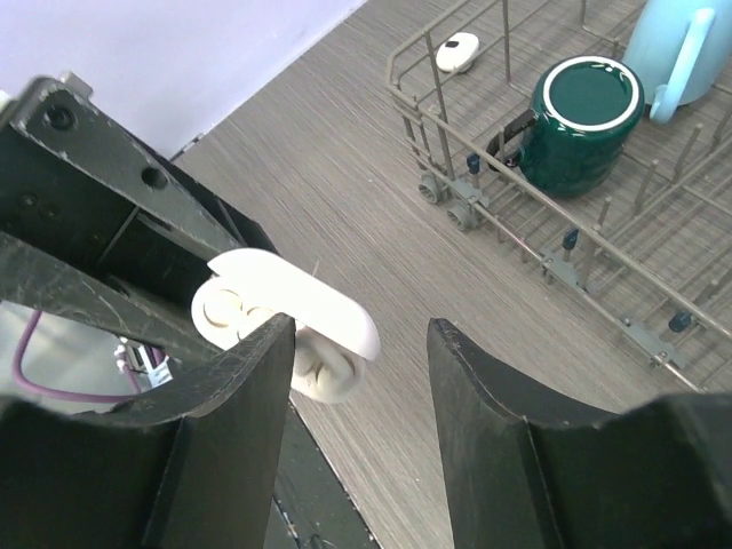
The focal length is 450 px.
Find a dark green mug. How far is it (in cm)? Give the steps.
Pixel: (588, 102)
Edge pixels: (534, 93), (619, 154)
Span in the image = √((619 - 534)² + (154 - 93)²) = 105 px
True span ≈ 8.4 cm
Depth = focal length × true span / span in the image = 450 × 8.4 / 105 = 36.0 cm
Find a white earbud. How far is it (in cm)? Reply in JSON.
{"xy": [255, 286], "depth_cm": 14.9}
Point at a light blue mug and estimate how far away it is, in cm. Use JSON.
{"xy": [679, 48], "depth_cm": 35.8}
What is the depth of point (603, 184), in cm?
43.0
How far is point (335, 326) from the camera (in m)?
0.149
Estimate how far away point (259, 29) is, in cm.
67.5
